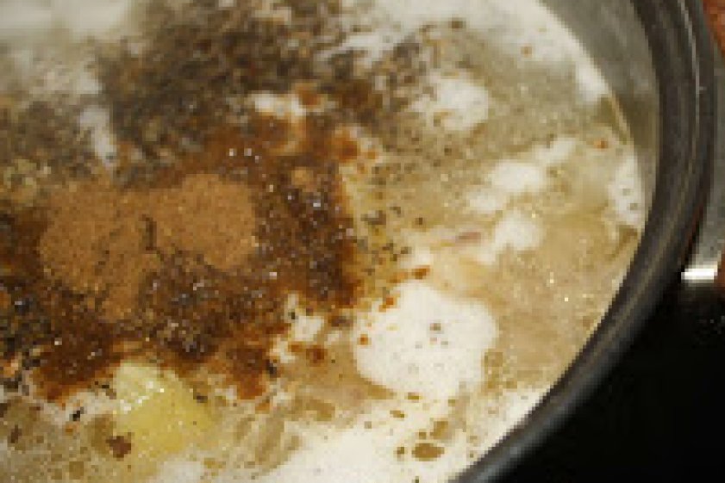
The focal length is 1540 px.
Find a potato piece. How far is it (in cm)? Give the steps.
Pixel: (157, 411)
Edge pixels: (115, 373), (196, 442)
Apparent span = sqrt((196 - 115)^2 + (442 - 373)^2) = 106 px
Real span ≈ 2.4 cm
Distance = focal length * real span / apparent span = 1540 * 2.4 / 106 = 34.9 cm
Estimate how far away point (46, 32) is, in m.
0.424
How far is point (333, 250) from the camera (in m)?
0.371
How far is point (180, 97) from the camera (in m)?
0.403
